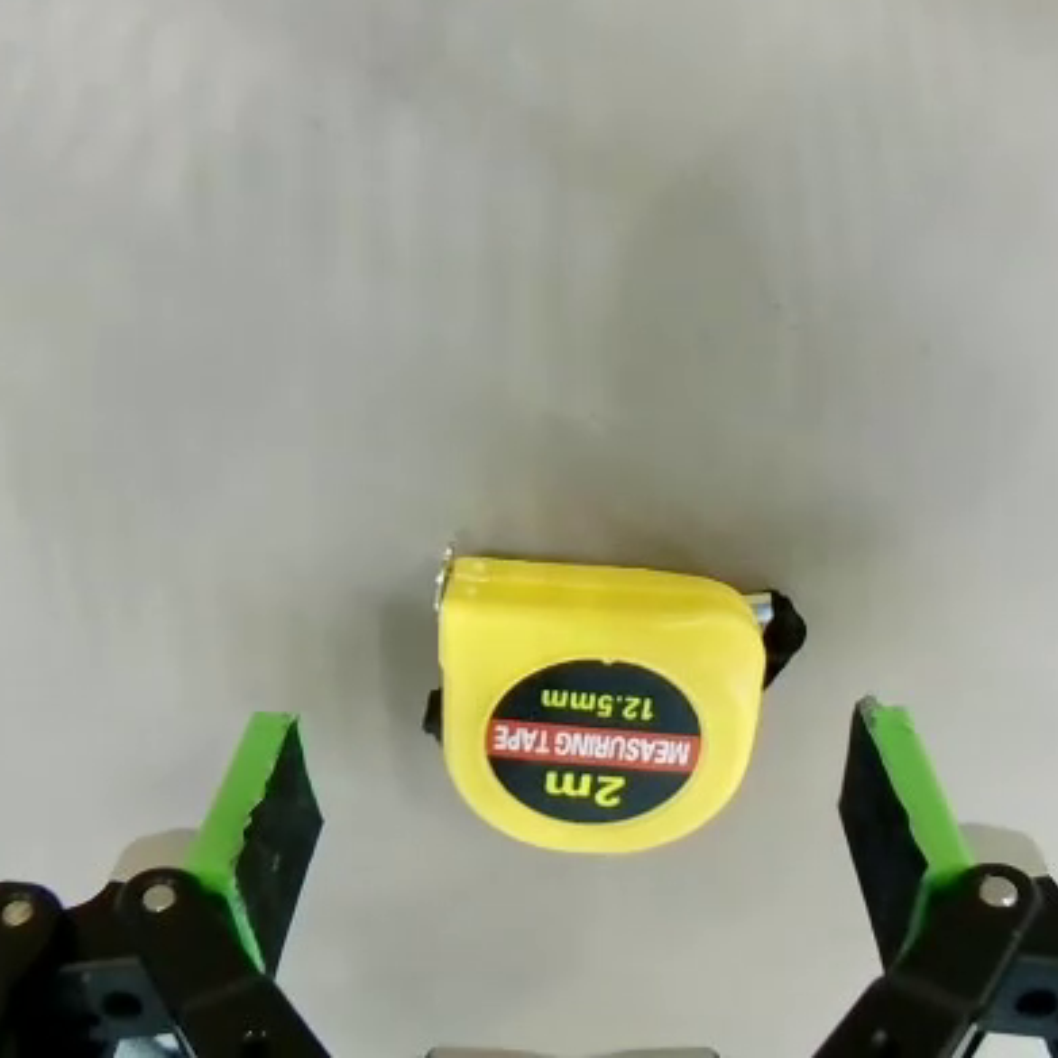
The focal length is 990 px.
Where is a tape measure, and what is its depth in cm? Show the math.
Pixel: (596, 718)
Edge pixels: (439, 693), (757, 725)
Apparent size = √((757 - 439)² + (725 - 693)²) = 320 px
True size ≈ 5.7 cm
Depth = focal length · true size / apparent size = 990 · 5.7 / 320 = 17.6 cm
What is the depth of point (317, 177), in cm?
16.3
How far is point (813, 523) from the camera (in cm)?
18.3
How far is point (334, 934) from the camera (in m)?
0.220
